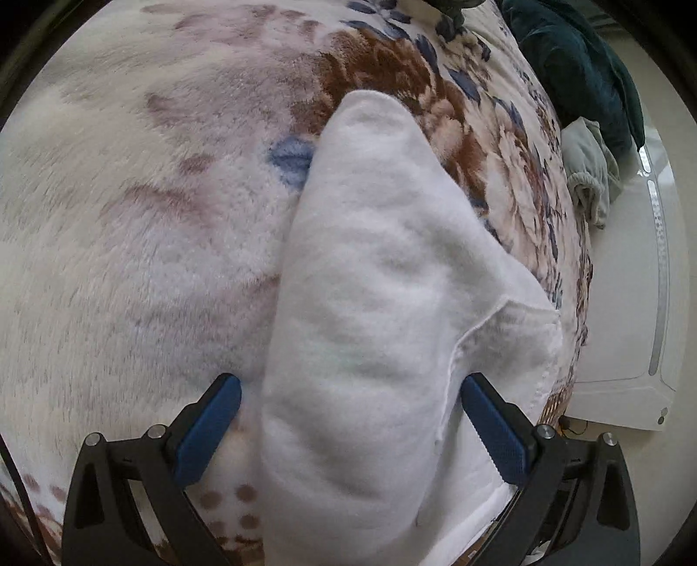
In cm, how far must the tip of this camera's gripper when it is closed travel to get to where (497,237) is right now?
13.5

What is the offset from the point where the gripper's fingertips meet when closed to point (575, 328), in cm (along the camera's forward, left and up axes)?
(26.3, -44.9, -3.4)

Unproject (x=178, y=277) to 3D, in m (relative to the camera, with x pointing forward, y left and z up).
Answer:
(0.069, 0.053, 0.005)

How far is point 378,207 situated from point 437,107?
0.11 m

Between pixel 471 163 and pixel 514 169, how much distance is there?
88 millimetres

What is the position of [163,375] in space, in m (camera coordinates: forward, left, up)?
(0.066, 0.060, -0.026)

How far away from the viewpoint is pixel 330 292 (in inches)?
3.17

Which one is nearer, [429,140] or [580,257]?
[429,140]

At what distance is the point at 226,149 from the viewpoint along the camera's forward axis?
0.244ft

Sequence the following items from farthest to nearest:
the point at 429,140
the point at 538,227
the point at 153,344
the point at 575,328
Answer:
the point at 575,328, the point at 538,227, the point at 429,140, the point at 153,344

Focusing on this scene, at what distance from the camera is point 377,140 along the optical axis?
0.09m

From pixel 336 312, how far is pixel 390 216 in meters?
0.04

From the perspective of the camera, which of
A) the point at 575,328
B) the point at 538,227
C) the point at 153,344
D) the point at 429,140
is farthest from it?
the point at 575,328

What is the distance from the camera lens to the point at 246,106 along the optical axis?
75 mm

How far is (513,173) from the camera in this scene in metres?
0.19

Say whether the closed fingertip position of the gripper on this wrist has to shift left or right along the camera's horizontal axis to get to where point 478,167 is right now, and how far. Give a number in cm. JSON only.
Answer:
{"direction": "right", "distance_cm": 8.7}

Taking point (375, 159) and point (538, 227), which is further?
point (538, 227)

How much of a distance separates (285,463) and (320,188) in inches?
3.78

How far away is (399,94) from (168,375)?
168 millimetres

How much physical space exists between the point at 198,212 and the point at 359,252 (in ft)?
0.17

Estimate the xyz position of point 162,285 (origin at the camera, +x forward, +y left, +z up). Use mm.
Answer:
(66, 57, 3)

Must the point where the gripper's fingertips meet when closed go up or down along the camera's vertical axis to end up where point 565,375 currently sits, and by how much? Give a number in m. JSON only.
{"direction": "down", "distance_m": 0.128}

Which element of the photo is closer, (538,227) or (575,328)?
(538,227)

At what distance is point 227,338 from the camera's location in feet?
0.26

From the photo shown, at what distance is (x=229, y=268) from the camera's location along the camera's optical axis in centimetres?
7.9

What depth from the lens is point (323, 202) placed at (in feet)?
0.28

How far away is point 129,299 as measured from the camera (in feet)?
0.19
